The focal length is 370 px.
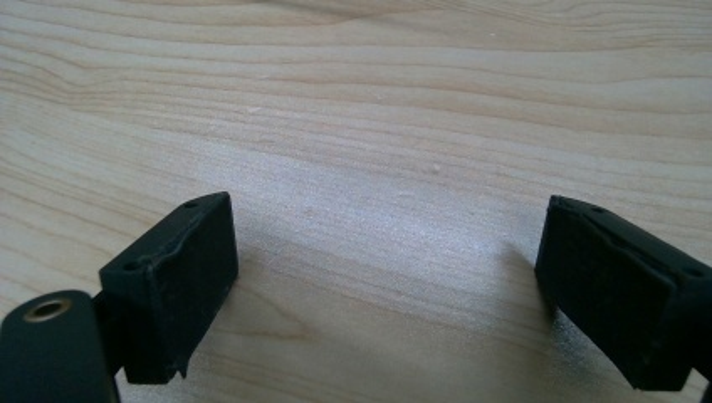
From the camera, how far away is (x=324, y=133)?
0.121 m

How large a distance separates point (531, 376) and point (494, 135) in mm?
72

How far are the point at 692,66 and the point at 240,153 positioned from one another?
166 mm

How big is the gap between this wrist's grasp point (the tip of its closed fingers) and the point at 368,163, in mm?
19

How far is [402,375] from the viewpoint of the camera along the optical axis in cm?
8.9

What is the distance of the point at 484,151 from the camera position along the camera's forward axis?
117 mm

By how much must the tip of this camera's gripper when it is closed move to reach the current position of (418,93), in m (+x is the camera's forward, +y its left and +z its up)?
(0.016, -0.014, 0.045)

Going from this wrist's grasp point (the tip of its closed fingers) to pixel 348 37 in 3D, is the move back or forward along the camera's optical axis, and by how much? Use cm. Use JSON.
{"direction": "forward", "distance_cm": 2.9}

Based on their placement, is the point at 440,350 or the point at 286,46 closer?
the point at 440,350

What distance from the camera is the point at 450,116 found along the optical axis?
0.124 m

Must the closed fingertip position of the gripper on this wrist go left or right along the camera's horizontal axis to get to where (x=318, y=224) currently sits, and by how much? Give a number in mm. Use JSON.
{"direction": "left", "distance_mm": 20}

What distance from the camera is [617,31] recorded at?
0.143m

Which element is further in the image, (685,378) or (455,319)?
(455,319)

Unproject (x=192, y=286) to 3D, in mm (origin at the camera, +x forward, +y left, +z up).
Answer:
(66, 30, -15)

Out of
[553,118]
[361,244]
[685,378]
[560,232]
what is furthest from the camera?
[553,118]

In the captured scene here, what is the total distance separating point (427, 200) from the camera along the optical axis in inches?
4.32

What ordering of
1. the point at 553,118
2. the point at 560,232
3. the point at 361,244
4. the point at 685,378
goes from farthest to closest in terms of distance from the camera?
1. the point at 553,118
2. the point at 361,244
3. the point at 560,232
4. the point at 685,378

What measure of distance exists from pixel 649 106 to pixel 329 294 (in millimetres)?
127

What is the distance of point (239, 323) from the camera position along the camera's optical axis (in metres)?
0.094

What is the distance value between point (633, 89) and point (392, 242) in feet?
0.348

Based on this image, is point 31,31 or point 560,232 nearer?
point 560,232

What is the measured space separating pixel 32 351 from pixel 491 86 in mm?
137

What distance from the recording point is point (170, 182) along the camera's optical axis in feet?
0.369

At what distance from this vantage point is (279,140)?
11.9 centimetres

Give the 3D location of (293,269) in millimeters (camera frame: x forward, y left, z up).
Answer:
(100, 17, -19)

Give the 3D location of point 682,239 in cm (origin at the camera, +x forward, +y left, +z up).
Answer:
(10.4, -9.4, -1.1)
